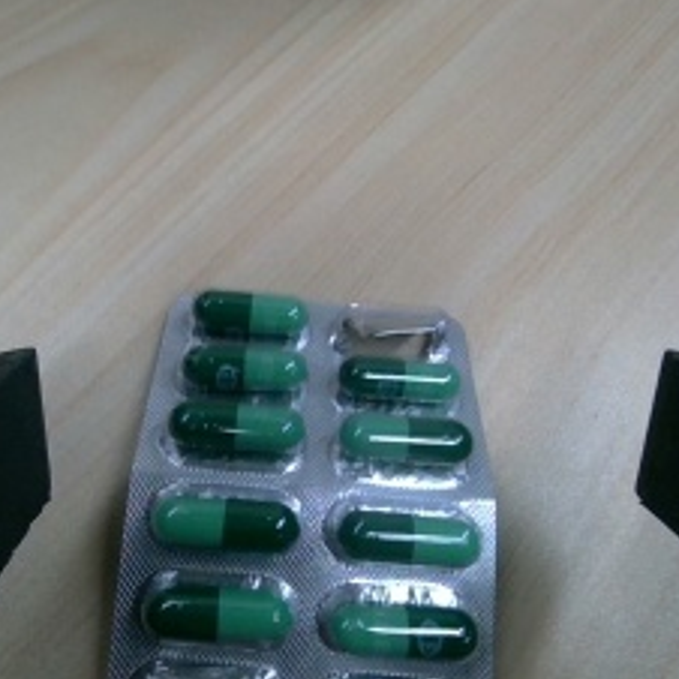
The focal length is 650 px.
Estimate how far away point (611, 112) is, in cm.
16.2
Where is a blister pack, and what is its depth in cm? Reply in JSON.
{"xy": [310, 497], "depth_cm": 10.4}
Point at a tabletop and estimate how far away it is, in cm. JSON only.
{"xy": [581, 136], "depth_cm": 15.7}
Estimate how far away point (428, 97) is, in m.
0.160
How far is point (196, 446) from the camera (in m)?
0.106
